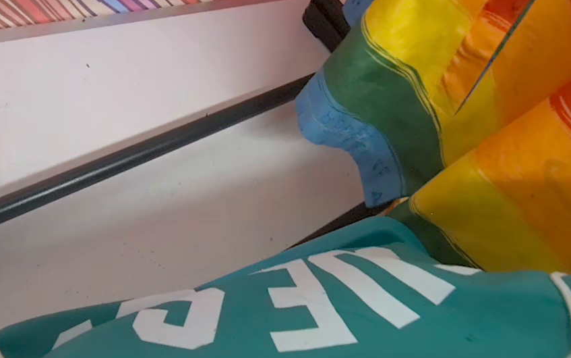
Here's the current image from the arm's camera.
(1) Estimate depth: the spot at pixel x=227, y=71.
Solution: 568 mm
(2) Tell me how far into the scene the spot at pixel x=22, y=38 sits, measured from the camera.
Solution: 495 mm
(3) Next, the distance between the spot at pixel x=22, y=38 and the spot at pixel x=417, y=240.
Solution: 453 mm
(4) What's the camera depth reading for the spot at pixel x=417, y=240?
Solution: 383 mm
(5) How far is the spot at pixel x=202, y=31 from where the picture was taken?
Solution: 591 mm
